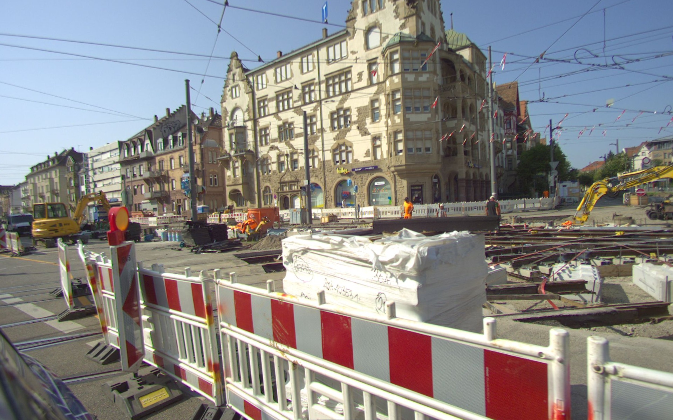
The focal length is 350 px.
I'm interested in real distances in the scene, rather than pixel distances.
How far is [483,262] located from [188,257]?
34.9 feet

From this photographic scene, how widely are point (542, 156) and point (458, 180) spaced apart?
3006 cm

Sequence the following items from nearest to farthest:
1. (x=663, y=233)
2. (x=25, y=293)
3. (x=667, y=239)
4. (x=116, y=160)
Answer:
(x=25, y=293) → (x=667, y=239) → (x=663, y=233) → (x=116, y=160)

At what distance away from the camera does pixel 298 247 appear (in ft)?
43.8

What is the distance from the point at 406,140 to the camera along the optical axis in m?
31.4

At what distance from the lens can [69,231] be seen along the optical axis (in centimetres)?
2071

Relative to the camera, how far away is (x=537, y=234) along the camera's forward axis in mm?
13561

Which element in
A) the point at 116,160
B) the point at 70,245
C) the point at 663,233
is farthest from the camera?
the point at 116,160

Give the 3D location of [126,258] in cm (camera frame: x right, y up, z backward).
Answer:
(-879, -209, -1502)

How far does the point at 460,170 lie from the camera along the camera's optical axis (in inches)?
1365

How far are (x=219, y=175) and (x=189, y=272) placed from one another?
47502 millimetres

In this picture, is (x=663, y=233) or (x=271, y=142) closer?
(x=663, y=233)

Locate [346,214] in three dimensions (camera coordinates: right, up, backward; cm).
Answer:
(146, -49, -3336)

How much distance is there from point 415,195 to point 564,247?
27639mm

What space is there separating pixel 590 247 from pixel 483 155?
34.0 metres

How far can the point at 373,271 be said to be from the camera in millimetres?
10925

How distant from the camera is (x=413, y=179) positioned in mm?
32426

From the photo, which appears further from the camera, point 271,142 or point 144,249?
point 271,142

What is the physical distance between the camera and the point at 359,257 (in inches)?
496

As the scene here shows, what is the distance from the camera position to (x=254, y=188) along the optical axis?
4496 centimetres

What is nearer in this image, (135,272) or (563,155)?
(135,272)

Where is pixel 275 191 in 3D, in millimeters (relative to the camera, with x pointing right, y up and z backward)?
(-6866, 2086, -42977)

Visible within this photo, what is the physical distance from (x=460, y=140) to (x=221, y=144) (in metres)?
37.1
